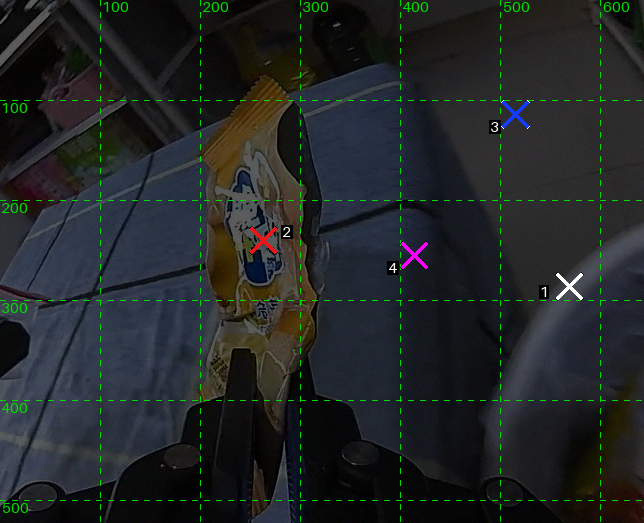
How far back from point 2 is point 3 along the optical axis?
Approximately 79.7cm
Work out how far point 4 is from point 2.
Approximately 14.5cm
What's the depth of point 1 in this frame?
Approximately 21.7cm
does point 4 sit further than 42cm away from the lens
No
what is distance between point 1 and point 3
Approximately 84.0cm
